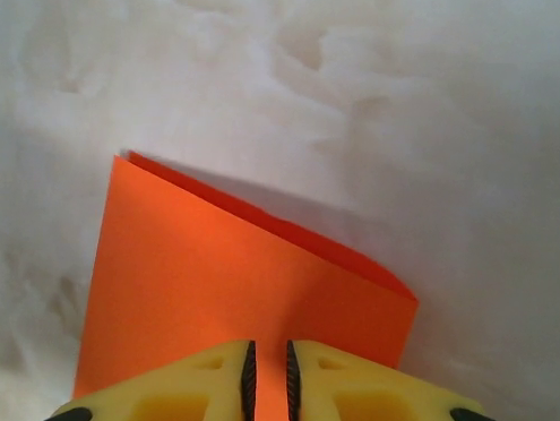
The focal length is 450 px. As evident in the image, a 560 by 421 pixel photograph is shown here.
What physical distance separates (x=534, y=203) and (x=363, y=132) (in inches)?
1.41

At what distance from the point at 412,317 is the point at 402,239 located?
0.016 meters

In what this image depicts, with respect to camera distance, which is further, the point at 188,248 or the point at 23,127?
the point at 23,127

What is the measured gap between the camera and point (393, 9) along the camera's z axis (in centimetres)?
9.1

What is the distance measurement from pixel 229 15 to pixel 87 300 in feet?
0.339

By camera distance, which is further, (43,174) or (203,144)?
(43,174)

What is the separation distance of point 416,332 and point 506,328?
0.057ft

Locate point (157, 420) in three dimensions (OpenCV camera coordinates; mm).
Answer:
(-20, 34, 72)

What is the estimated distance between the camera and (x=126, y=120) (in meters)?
0.133

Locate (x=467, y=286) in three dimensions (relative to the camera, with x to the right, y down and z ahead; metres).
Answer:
(0.038, 0.015, 0.090)

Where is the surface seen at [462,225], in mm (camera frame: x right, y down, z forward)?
(36, 3, 89)

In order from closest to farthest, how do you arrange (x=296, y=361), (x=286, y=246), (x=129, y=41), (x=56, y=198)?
(x=296, y=361)
(x=286, y=246)
(x=129, y=41)
(x=56, y=198)

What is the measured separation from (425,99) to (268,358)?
0.071m

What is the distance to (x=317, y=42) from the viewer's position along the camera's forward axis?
3.95 inches

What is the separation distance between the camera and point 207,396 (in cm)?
7.0

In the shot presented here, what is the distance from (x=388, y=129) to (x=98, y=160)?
9.3 centimetres

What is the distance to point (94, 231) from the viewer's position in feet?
0.476

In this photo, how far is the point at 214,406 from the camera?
66 millimetres

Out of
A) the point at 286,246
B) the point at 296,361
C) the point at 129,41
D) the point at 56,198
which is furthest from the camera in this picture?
the point at 56,198

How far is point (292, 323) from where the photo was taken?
0.352 ft

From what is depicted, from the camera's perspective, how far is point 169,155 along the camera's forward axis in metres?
0.126

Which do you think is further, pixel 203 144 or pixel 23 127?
pixel 23 127

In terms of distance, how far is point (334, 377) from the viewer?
7.5 cm
